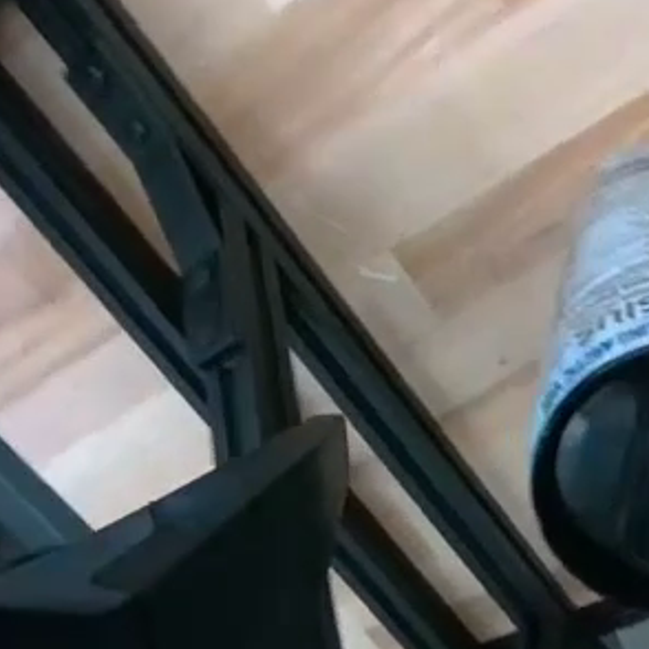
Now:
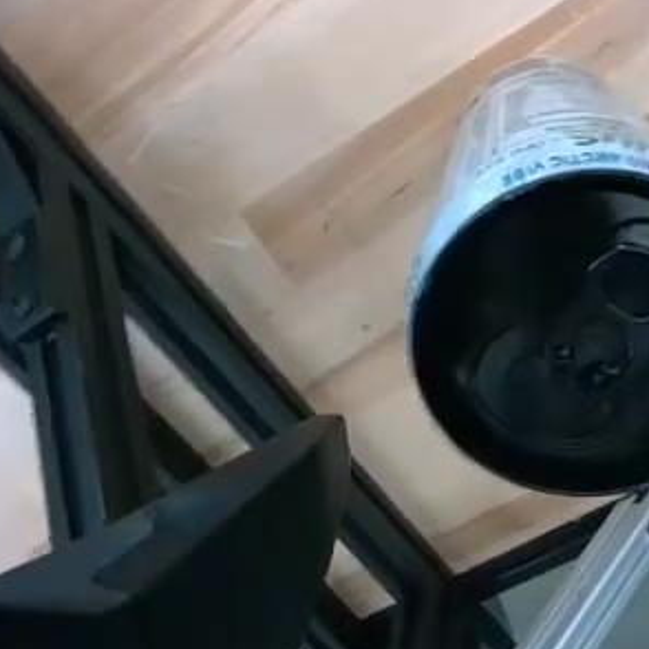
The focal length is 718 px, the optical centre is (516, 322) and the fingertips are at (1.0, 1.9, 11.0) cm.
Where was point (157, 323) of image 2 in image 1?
[314, 352]
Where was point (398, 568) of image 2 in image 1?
[520, 595]
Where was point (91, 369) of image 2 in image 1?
[262, 397]
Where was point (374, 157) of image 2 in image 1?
[521, 199]
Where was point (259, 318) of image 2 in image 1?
[404, 348]
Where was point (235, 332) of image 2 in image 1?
[381, 361]
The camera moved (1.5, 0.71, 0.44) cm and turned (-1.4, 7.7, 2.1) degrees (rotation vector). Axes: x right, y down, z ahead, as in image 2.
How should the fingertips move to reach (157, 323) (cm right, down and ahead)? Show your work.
Match in image 1: (314, 352)
Lens distortion: small
Without the rotation = (314, 352) rotated by (1.4, -7.7, -2.1) degrees = (206, 345)
Shift in x = 206 − 157 = 49 px
Pixels from centre = 206 − 516 = -310 px
Depth = (focal length × move right − pixels from centre × move ahead) / shift = (718 × 1.5 − (-310) × 0.44) / 49 = (1077 − (-136.4)) / 49 = 1213.4 / 49 = 24.8 cm
Right of the camera = (x − centre x) × depth / focal length = (157 − 516) × 24.8 / 718 = -12.4 cm
Down from the camera = (y − centre y) × depth / focal length = (323 − 322) × 24.8 / 718 = 0.0 cm
Offset = (right, down, depth) − fingertips = (-12.4, 0.0, 24.8) − (1.0, 1.9, 11.0) = (-13.4, -1.9, 13.8) cm
If I closed now, would that point be between the fingertips? no
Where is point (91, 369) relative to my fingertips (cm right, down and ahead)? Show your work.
Match in image 1: (262, 397)
Lens distortion: small
Without the rotation = (262, 397) rotated by (1.4, -7.7, -2.1) degrees = (151, 395)
Shift in x = 151 − 91 = 60 px
Pixels from centre = 151 − 516 = -365 px
Depth = (focal length × move right − pixels from centre × move ahead) / shift = (718 × 1.5 − (-365) × 0.44) / 60 = (1077 − (-160.6)) / 60 = 1237.6 / 60 = 20.6 cm
Right of the camera ≈ -12.3 cm
Down from the camera ≈ 1.4 cm
Offset = (right, down, depth) − fingertips = (-12.3, 1.4, 20.6) − (1.0, 1.9, 11.0) = (-13.3, -0.5, 9.6) cm
If I closed now, would that point be between the fingertips? no
